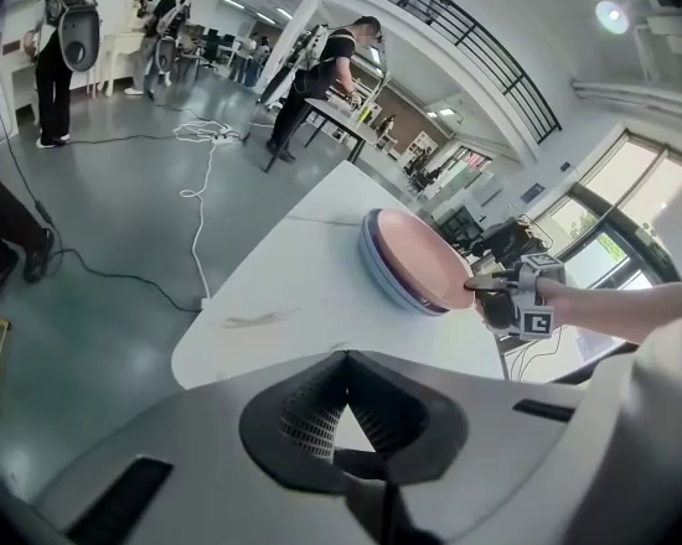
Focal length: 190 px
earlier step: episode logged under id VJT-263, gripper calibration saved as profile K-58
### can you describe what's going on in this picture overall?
it's a wide fisheye view of a big indoor workspace with a grey floor, tall windows and a railing up above. in front there's a white table where an arm with a gripper device reaches in from the right toward a stack of round dishes with a pink one on top. several people are around in the background, and cables run across the floor.

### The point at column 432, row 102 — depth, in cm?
I'd estimate 375.1 cm.

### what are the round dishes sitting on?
a white tabletop

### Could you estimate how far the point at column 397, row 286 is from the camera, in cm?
I'd estimate 27.7 cm.

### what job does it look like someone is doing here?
it looks like someone is using a gripper to stack or pick up round plates or bowls.

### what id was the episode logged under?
VJT-263

